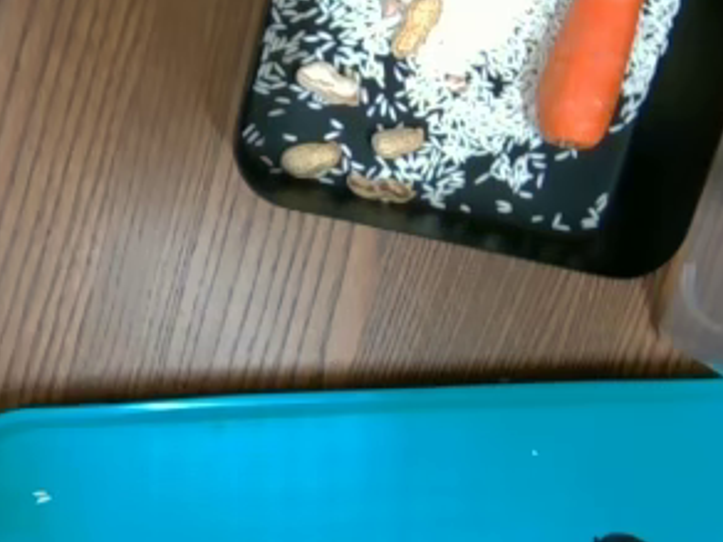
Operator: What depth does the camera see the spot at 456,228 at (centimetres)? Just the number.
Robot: 36.0
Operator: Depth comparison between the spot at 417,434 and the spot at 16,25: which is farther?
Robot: spot at 417,434
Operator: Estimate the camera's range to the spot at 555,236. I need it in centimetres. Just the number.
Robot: 37.9
